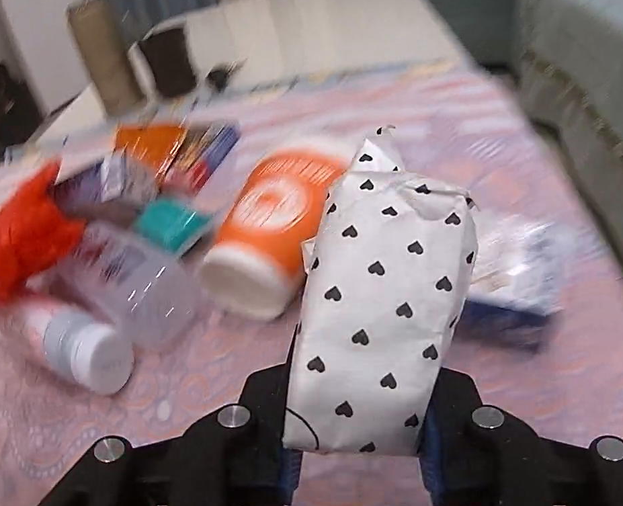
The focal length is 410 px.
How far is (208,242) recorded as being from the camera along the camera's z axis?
300 mm

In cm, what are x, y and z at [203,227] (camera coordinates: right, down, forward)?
(-7.7, -1.8, 28.8)

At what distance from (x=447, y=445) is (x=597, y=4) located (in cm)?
84.5

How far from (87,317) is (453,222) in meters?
0.216

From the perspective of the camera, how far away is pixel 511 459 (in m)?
0.063

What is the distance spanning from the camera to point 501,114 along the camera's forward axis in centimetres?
32.7

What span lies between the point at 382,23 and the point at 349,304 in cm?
63.5

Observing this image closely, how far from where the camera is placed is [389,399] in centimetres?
8.2

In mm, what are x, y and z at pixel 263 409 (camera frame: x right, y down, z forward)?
(-11, 34, 86)

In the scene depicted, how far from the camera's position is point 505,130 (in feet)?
1.015

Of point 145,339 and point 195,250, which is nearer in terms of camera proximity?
point 145,339

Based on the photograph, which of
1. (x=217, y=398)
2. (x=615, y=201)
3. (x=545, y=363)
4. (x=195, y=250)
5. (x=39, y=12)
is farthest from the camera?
(x=39, y=12)

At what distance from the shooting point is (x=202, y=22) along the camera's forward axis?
0.857m

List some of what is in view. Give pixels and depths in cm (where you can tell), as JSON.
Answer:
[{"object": "teal packet", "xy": [173, 220], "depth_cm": 28.6}, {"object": "orange cup", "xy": [276, 226], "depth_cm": 22.5}, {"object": "pink patterned tablecloth", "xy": [25, 427]}, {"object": "orange plastic bag", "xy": [18, 248], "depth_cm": 20.8}, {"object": "blue carton", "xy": [517, 287], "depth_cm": 17.6}, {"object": "thermos", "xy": [97, 54], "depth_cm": 46.0}]

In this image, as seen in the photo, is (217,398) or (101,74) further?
(101,74)

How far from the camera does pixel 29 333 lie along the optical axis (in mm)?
215

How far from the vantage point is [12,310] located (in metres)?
0.227

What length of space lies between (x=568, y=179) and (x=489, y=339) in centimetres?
79.8
